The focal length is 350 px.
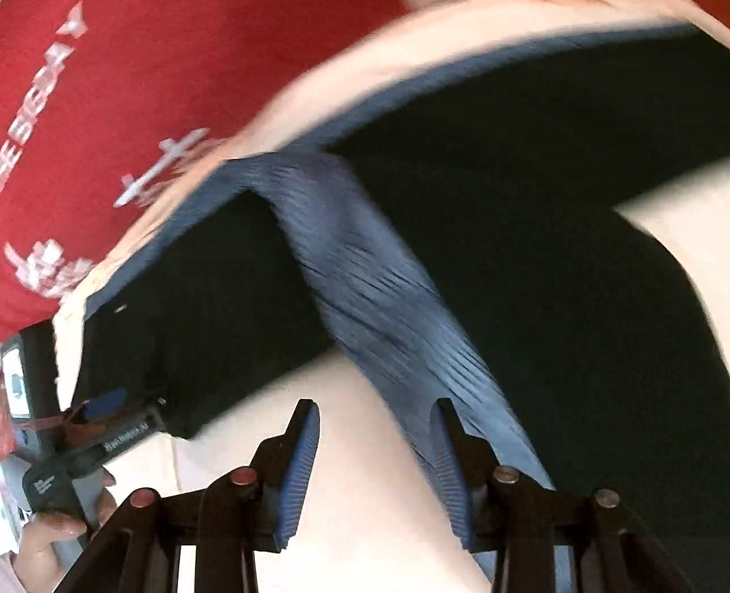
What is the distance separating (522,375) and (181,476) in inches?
12.31

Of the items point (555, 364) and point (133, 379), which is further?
point (133, 379)

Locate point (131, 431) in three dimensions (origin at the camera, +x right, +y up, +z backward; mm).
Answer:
(-172, -96, -203)

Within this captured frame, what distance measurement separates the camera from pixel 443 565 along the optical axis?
15.2 centimetres

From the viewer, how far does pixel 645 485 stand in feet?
0.36

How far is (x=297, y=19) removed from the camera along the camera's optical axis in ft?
0.67

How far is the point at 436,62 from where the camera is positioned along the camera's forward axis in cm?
21.5

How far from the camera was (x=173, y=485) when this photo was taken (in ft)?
0.93

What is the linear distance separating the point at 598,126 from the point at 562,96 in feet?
0.10

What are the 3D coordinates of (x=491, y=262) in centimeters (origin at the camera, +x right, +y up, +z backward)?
(6.0, 1.7, -16.2)

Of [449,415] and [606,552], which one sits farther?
[449,415]

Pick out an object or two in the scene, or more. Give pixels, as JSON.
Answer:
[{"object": "cream cloth", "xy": [722, 218]}]

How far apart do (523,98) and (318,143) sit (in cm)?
15.4

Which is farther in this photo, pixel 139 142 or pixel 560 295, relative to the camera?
pixel 139 142

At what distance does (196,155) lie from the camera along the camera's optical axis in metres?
0.31

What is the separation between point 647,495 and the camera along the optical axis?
0.11 meters

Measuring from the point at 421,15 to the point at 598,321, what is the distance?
0.852 ft

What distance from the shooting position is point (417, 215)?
179 millimetres
